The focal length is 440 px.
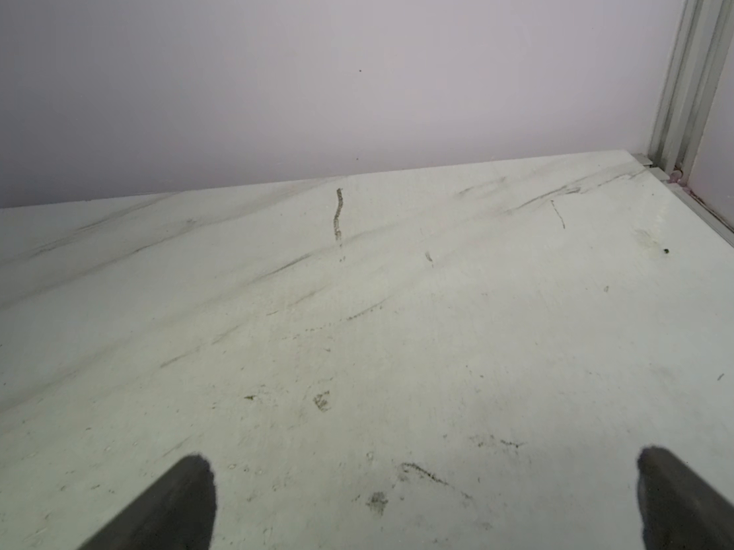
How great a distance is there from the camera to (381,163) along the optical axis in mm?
426

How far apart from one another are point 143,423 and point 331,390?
92 mm

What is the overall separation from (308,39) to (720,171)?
38.7cm

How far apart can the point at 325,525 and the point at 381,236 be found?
0.611 feet

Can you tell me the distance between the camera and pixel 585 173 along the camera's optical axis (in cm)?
37.4

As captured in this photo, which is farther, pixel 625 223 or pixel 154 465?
pixel 625 223

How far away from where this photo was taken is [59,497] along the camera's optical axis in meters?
0.222

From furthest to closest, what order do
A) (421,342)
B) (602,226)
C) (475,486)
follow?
(602,226)
(421,342)
(475,486)

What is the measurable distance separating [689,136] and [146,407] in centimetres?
48.3

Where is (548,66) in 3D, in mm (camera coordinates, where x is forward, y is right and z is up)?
(372, 166, 178)

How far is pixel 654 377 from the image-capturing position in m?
0.223

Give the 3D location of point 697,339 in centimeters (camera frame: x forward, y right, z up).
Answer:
(23.6, 18.7, -3.4)

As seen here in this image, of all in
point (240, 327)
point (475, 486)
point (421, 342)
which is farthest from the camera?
point (240, 327)

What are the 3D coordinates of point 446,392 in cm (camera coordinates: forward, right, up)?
(23.3, 4.2, -5.5)

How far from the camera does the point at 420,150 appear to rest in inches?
16.50

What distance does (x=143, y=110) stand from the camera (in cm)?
39.5

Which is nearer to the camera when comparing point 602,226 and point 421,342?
point 421,342

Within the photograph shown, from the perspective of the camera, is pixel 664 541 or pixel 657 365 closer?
pixel 664 541

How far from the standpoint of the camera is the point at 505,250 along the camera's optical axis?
0.309 meters

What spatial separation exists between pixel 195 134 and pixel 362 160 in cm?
14.9

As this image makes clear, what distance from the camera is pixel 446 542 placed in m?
0.185

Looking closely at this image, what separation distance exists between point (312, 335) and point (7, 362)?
0.563 ft

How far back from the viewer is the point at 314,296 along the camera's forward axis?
296 millimetres
